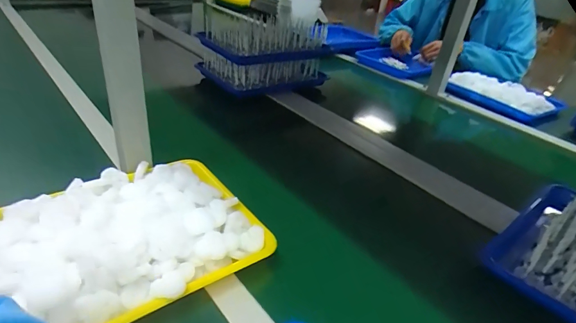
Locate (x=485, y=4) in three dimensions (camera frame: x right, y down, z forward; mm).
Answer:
(740, -586, 1378)

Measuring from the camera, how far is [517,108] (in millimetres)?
1071

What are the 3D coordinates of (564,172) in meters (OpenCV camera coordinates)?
(0.838, 0.034, 1.112)

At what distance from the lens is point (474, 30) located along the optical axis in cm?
142.0

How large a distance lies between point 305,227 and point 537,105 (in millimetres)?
780

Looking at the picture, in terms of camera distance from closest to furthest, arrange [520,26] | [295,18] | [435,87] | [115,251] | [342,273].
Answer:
1. [115,251]
2. [342,273]
3. [435,87]
4. [520,26]
5. [295,18]

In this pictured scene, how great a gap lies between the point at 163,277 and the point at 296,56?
75.2 cm

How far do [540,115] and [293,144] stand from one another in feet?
2.35

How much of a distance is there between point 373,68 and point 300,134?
0.47 metres

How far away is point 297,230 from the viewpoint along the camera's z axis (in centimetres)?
98.6

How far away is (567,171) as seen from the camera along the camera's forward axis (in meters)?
1.10

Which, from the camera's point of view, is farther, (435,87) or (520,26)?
(520,26)

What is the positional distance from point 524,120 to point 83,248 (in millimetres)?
1151

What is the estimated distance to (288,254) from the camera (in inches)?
39.12

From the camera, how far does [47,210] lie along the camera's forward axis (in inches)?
16.50

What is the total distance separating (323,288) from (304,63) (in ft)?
2.01

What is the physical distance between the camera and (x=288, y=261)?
993mm

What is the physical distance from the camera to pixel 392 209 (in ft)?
2.98

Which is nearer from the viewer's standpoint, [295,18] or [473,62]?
[473,62]

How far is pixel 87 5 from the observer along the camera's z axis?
3.864 ft

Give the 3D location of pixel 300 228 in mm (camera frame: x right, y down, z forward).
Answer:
(35, 181, 990)

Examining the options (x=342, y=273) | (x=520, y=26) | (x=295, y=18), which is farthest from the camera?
(x=295, y=18)

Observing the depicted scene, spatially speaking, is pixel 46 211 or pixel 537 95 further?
pixel 537 95
